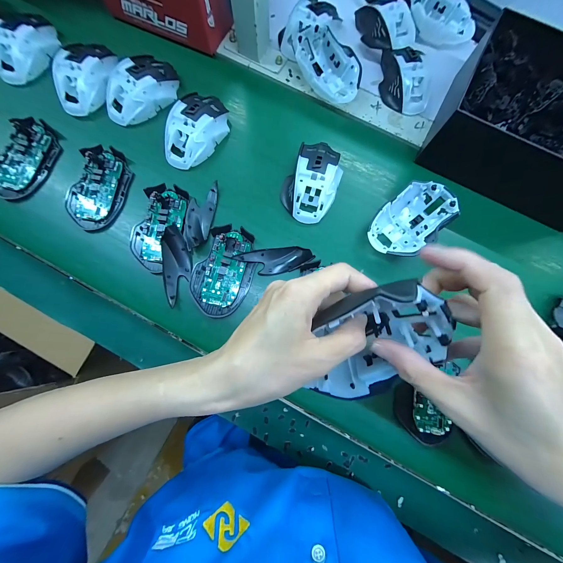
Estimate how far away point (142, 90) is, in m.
0.332
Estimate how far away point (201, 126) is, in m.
0.326
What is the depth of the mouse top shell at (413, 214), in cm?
31.9
